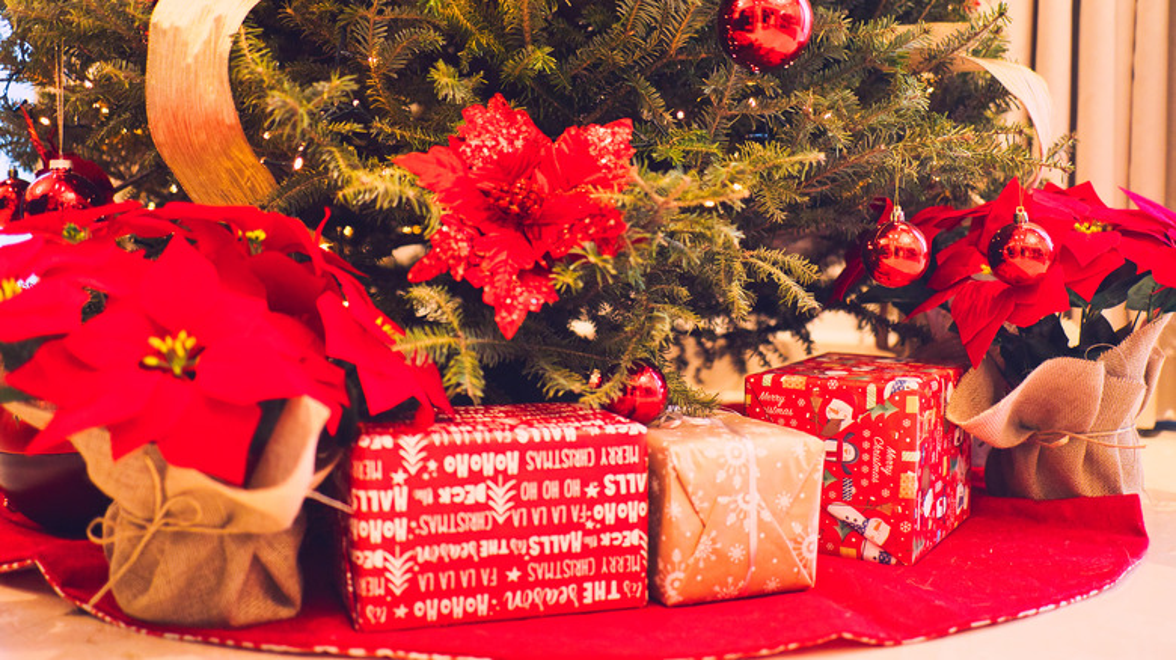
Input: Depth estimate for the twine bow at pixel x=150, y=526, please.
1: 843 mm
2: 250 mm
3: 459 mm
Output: 1
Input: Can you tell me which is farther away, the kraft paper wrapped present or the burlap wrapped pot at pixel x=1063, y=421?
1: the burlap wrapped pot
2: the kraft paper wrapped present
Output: 1
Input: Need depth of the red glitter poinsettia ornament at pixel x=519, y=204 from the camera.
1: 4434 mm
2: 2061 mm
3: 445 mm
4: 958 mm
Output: 4
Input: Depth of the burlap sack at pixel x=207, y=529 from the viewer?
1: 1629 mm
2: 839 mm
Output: 2
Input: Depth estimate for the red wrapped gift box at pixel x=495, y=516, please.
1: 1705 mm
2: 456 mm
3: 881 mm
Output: 3
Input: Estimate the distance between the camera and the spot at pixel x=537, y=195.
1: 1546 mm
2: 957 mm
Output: 2
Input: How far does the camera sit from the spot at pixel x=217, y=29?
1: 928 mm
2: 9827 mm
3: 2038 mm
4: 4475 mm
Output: 1
